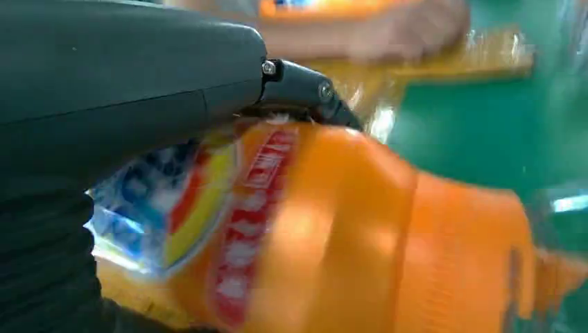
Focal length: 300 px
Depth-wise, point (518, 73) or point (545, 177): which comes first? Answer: point (545, 177)
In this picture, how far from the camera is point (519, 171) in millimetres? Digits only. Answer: 171
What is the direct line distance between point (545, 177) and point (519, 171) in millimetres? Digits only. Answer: 12
